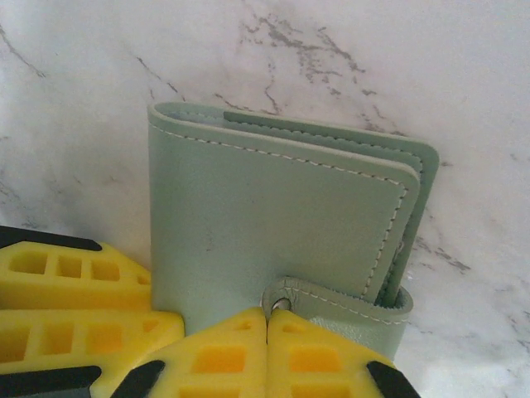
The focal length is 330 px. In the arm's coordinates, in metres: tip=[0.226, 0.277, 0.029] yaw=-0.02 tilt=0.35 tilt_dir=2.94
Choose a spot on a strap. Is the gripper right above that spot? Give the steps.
Strap: pixel (374, 327)
Where the gripper would land: (287, 286)
Error right in the picture ≈ 0.029 m
Error up in the picture ≈ 0.004 m
Picture right, in the arm's axes = (cos(yaw), sin(yaw)) = (cos(-0.02), sin(-0.02)) = (1.000, -0.020)
Picture up, in the arm's axes = (-sin(yaw), cos(yaw)) = (0.020, 1.000)
Move = error right · picture right + error up · picture up = 0.029 · (1.000, -0.020) + 0.004 · (0.020, 1.000) = (0.029, 0.003) m
Target = tip + move = (0.226, 0.277) + (0.029, 0.003) = (0.255, 0.280) m
Distance to move = √(0.029² + 0.003²) = 0.029 m
Lined up (within 0.02 m)? 0.029 ≥ 0.02, so no
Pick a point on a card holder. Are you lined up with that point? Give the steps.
Card holder: pixel (273, 209)
Where the gripper would land: (287, 286)
Error right in the picture ≈ -0.001 m
Error up in the picture ≈ 0.033 m
Picture right, in the arm's axes = (cos(yaw), sin(yaw)) = (cos(-0.02), sin(-0.02)) = (1.000, -0.020)
Picture up, in the arm's axes = (-sin(yaw), cos(yaw)) = (0.020, 1.000)
Move = error right · picture right + error up · picture up = -0.001 · (1.000, -0.020) + 0.033 · (0.020, 1.000) = (0.000, 0.033) m
Target = tip + move = (0.226, 0.277) + (0.000, 0.033) = (0.226, 0.310) m
Distance to move = √(0.000² + 0.033²) = 0.033 m
Lined up (within 0.02 m)? 0.033 ≥ 0.02, so no
